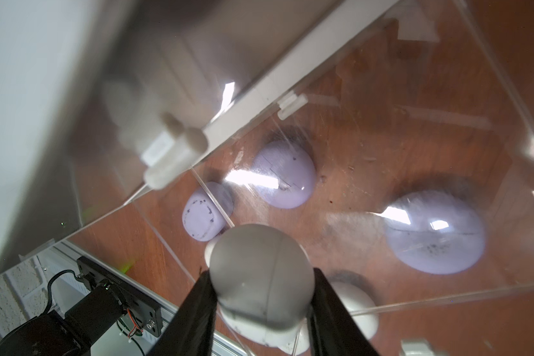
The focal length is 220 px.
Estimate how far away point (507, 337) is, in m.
0.146
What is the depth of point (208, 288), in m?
0.085
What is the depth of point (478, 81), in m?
0.113
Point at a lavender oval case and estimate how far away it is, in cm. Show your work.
Location: (436, 236)
Edge pixels: (424, 191), (446, 273)
Size in the image = √((446 − 424)² + (273 − 191)²) = 85 px
Physical size ≈ 4.9 cm
Distance = focal length × physical size / size in the image = 220 × 4.9 / 85 = 12.7 cm
